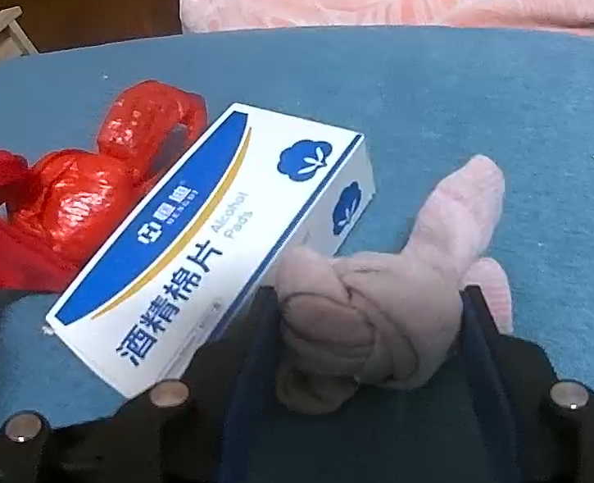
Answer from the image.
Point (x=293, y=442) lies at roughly 13.2 centimetres from the camera.
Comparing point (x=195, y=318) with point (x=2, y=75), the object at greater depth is point (x=2, y=75).
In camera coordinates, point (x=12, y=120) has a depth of 30.1 centimetres.
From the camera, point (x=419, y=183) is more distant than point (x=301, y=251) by 5.0 centimetres.
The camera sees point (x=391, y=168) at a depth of 18.5 centimetres.
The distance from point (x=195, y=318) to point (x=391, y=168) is 9.7 centimetres.
